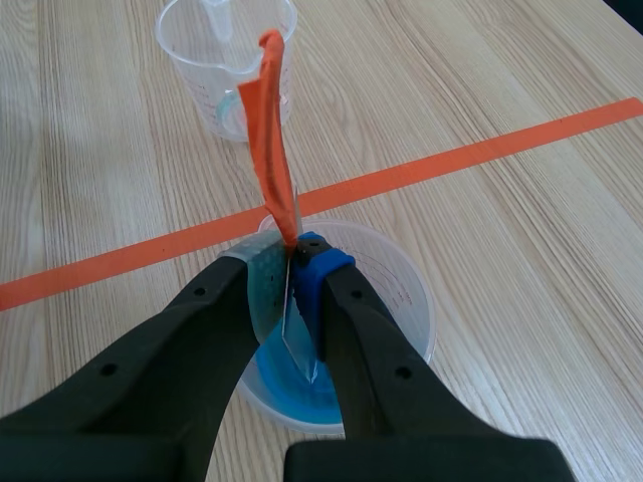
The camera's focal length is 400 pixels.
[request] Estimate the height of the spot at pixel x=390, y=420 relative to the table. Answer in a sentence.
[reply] Measured up from the table, the spot at pixel x=390, y=420 is at 7.5 inches.
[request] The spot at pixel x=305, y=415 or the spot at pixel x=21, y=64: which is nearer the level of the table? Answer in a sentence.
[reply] Of the spot at pixel x=305, y=415 and the spot at pixel x=21, y=64, the spot at pixel x=21, y=64 is lower.
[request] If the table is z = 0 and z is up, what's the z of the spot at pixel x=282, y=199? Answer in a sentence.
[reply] The spot at pixel x=282, y=199 is 6.3 inches above the table.
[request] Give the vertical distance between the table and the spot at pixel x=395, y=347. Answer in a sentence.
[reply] Measured up from the table, the spot at pixel x=395, y=347 is at 7.1 inches.
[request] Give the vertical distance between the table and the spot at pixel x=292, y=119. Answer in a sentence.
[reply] Relative to the table, the height of the spot at pixel x=292, y=119 is 0.0 inches.
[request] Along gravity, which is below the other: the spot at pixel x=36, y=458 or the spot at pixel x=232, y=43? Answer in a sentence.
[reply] The one that's lower is the spot at pixel x=232, y=43.
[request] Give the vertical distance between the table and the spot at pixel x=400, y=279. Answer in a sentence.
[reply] The spot at pixel x=400, y=279 is 3.0 inches above the table.
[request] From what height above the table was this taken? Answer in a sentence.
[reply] The lens's height over the table is 10.0 inches.
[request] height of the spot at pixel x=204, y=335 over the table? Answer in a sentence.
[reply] Relative to the table, the height of the spot at pixel x=204, y=335 is 6.7 inches.
